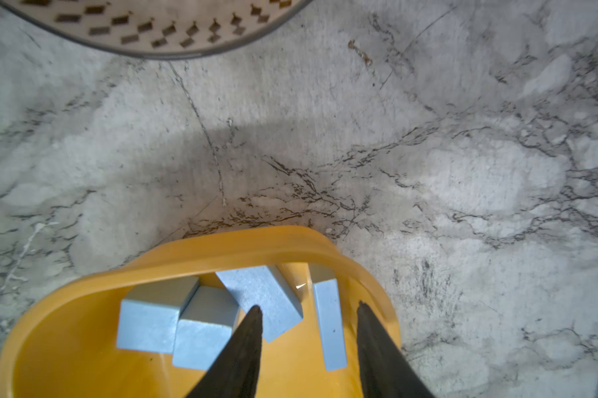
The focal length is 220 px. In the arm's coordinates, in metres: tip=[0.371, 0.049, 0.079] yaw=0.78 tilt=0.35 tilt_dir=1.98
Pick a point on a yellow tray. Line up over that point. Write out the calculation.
Yellow tray: at (60, 358)
Where the gripper would land: (300, 255)
Error right in the image ≈ -0.114 m
Error up in the image ≈ -0.023 m
Image right, in the arm's axes = (cos(yaw), sin(yaw)) = (cos(0.78), sin(0.78)) = (0.711, 0.703)
Image up, in the arm's axes = (-sin(yaw), cos(yaw)) = (-0.703, 0.711)
Move = error right × image right + error up × image up = -0.114 × (0.711, 0.703) + (-0.023) × (-0.703, 0.711) = (-0.065, -0.096) m
New position = tip + move = (0.371, 0.049) + (-0.065, -0.096) = (0.306, -0.047) m
Length of the move = √((-0.065)² + (-0.096)²) = 0.116 m
Lined up already (within 0.02 m)? 0.116 ≥ 0.02, so no
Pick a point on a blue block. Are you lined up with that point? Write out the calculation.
Blue block: at (255, 285)
Where the gripper would land: (300, 255)
Error right in the image ≈ -0.029 m
Error up in the image ≈ -0.009 m
Image right, in the arm's axes = (cos(yaw), sin(yaw)) = (cos(0.78), sin(0.78)) = (0.711, 0.703)
Image up, in the arm's axes = (-sin(yaw), cos(yaw)) = (-0.703, 0.711)
Move = error right × image right + error up × image up = -0.029 × (0.711, 0.703) + (-0.009) × (-0.703, 0.711) = (-0.014, -0.027) m
New position = tip + move = (0.371, 0.049) + (-0.014, -0.027) = (0.357, 0.022) m
Length of the move = √((-0.014)² + (-0.027)²) = 0.030 m
Lined up (within 0.02 m)? 0.030 ≥ 0.02, so no
